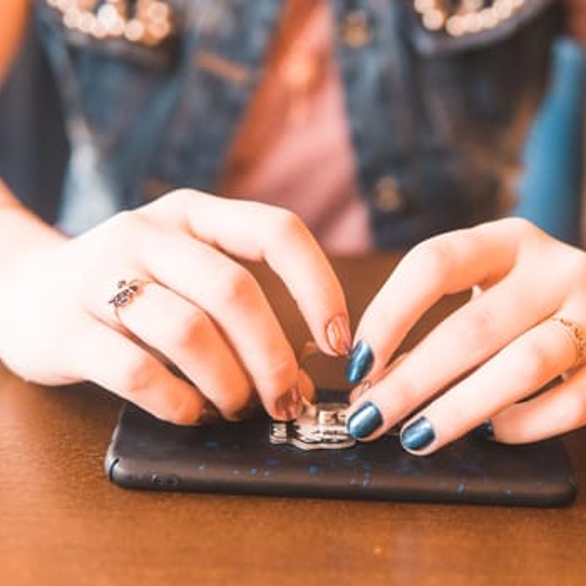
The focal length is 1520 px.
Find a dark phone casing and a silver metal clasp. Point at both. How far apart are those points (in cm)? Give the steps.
Dark phone casing: at (334, 471), depth ≈ 47.9 cm
Silver metal clasp: at (315, 427), depth ≈ 49.8 cm
Difference across the image ≈ 1.4 cm
Depth difference = 49.8 − 47.9 = 1.9 cm
Straight-line distance = √(difference across the image² + depth difference²) = √(1.4² + 1.9²) = 2.4 cm
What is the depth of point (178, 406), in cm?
48.9
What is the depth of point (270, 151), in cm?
78.2
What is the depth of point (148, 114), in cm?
76.0
